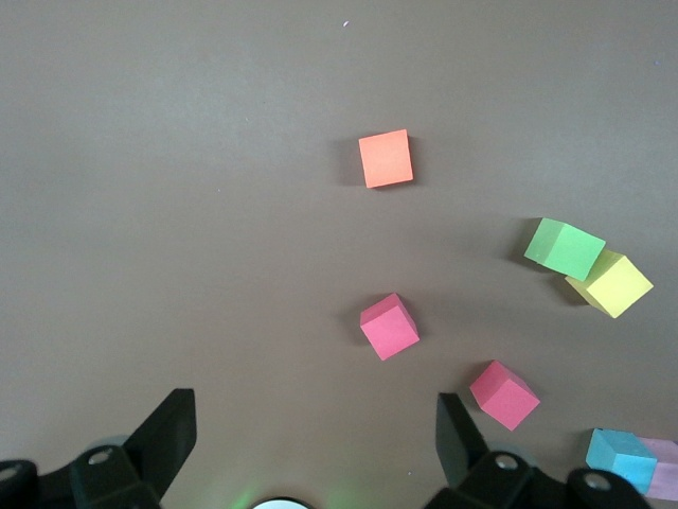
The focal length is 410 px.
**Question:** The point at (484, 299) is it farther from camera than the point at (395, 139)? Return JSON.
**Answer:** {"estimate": true}

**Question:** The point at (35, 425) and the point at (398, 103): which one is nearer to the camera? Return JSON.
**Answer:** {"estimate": "point at (398, 103)"}

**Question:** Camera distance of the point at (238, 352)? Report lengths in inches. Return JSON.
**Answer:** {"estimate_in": 25.3}

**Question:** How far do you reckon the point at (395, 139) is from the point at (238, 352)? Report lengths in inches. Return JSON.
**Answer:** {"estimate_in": 15.6}

